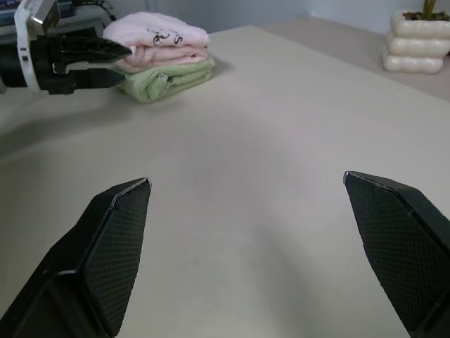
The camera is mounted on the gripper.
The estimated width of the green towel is 45 millimetres.
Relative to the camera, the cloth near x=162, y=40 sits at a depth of 423 millimetres.
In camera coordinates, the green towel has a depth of 421 millimetres.
